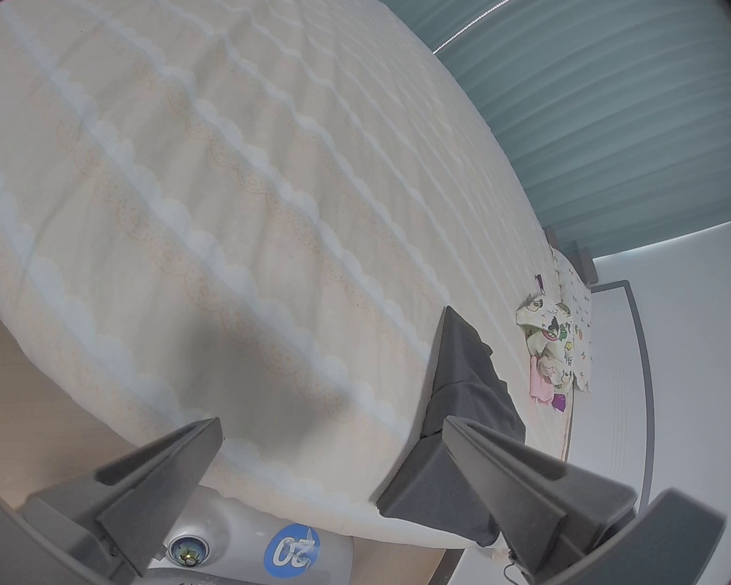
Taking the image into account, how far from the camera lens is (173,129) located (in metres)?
0.112

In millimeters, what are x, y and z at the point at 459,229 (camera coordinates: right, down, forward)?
(139, -92, 352)

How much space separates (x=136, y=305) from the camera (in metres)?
0.088

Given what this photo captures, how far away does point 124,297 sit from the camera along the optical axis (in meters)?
0.084

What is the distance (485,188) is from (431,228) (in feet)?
1.179

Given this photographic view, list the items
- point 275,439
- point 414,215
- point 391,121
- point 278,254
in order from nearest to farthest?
point 275,439, point 278,254, point 414,215, point 391,121

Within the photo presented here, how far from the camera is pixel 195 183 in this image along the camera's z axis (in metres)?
0.119

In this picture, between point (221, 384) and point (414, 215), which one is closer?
point (221, 384)

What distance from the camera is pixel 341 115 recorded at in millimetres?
230

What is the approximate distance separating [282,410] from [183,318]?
0.076 metres

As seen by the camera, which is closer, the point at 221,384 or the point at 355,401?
the point at 221,384

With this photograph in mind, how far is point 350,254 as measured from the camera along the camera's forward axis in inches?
7.57

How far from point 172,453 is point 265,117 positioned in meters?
0.224

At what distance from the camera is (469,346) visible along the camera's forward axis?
9.70 inches

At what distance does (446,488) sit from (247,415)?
0.608 feet

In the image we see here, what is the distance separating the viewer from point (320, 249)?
17.3 cm

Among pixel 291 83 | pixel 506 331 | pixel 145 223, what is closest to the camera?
pixel 145 223

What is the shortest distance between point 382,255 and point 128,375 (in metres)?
0.201

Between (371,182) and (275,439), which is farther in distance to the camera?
(371,182)

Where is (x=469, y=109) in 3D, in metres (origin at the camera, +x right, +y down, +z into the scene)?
(0.415, -0.692, 0.788)

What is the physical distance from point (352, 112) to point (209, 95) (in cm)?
16.0

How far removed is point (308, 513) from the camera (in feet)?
0.423

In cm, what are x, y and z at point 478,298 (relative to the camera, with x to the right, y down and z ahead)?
(16.7, 0.8, 34.9)
